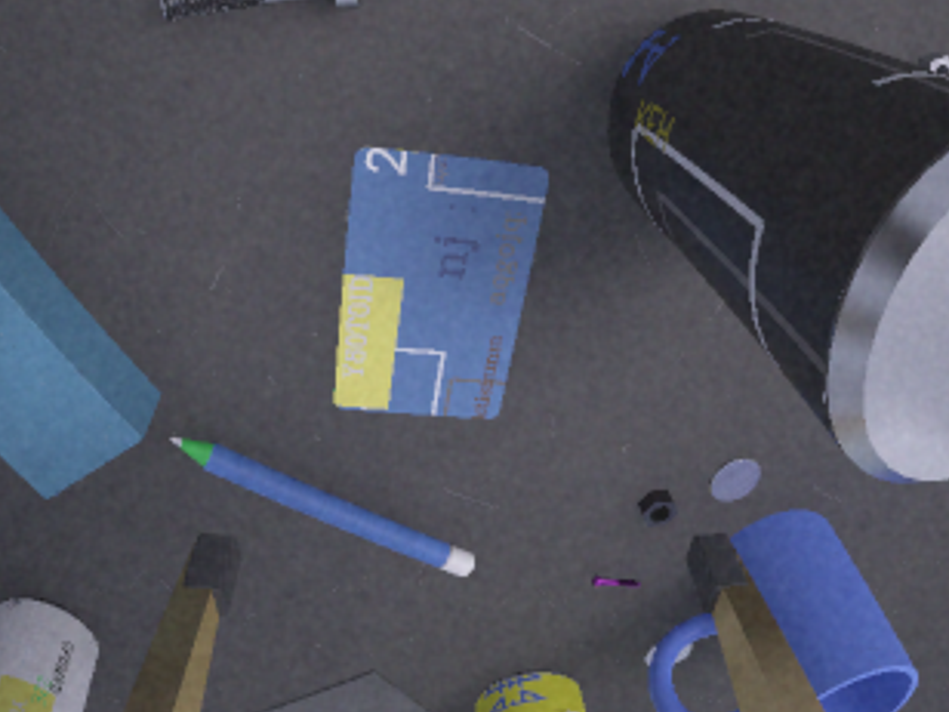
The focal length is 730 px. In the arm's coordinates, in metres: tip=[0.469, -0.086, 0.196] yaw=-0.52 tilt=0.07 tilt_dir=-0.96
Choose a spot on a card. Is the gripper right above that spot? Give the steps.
Card: at (435, 282)
Going straight down, the gripper lands at: (432, 312)
Gap right in the image ≈ 0.000 m
Gap up in the image ≈ 0.010 m
Image right, in the arm's axes = (cos(yaw), sin(yaw)) = (cos(-0.52), sin(-0.52)) = (0.868, -0.497)
Image up, in the arm's axes = (-sin(yaw), cos(yaw)) = (0.497, 0.868)
Move = gap right × image right + gap up × image up = 0.000 × (0.868, -0.497) + 0.010 × (0.497, 0.868) = (0.005, 0.009) m
New position = tip + move = (0.469, -0.086) + (0.005, 0.009) = (0.474, -0.077) m
Distance to move = √(0.005² + 0.009²) = 0.010 m
Lined up (within 0.02 m)? 0.010 < 0.02, so yes
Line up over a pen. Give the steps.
Pen: at (328, 507)
Going straight down, the gripper lands at: (432, 312)
Gap right in the image ≈ -0.035 m
Gap up in the image ≈ -0.071 m
Image right, in the arm's axes = (cos(yaw), sin(yaw)) = (cos(-0.52), sin(-0.52)) = (0.868, -0.497)
Image up, in the arm's axes = (-sin(yaw), cos(yaw)) = (0.497, 0.868)
Move = gap right × image right + gap up × image up = -0.035 × (0.868, -0.497) + (-0.071) × (0.497, 0.868) = (-0.066, -0.044) m
New position = tip + move = (0.469, -0.086) + (-0.066, -0.044) = (0.403, -0.130) m
Distance to move = √((-0.066)² + (-0.044)²) = 0.079 m
Lined up to begin with (within 0.02 m)? 0.079 ≥ 0.02, so no
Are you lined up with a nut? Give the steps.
Nut: at (654, 510)
Going straight down, the gripper lands at: (432, 312)
Gap right in the image ≈ 0.088 m
Gap up in the image ≈ -0.088 m
Image right, in the arm's axes = (cos(yaw), sin(yaw)) = (cos(-0.52), sin(-0.52)) = (0.868, -0.497)
Image up, in the arm's axes = (-sin(yaw), cos(yaw)) = (0.497, 0.868)
Move = gap right × image right + gap up × image up = 0.088 × (0.868, -0.497) + (-0.088) × (0.497, 0.868) = (0.033, -0.120) m
New position = tip + move = (0.469, -0.086) + (0.033, -0.120) = (0.502, -0.206) m
Distance to move = √(0.033² + (-0.120)²) = 0.124 m
Lined up (within 0.02 m)? 0.124 ≥ 0.02, so no
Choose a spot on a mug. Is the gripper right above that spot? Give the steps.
Mug: at (814, 627)
Going straight down, the gripper lands at: (432, 312)
Gap right in the image ≈ 0.139 m
Gap up in the image ≈ -0.099 m
Image right, in the arm's axes = (cos(yaw), sin(yaw)) = (cos(-0.52), sin(-0.52)) = (0.868, -0.497)
Image up, in the arm's axes = (-sin(yaw), cos(yaw)) = (0.497, 0.868)
Move = gap right × image right + gap up × image up = 0.139 × (0.868, -0.497) + (-0.099) × (0.497, 0.868) = (0.071, -0.155) m
New position = tip + move = (0.469, -0.086) + (0.071, -0.155) = (0.540, -0.241) m
Distance to move = √(0.071² + (-0.155)²) = 0.170 m
Lined up (within 0.02 m)? 0.170 ≥ 0.02, so no
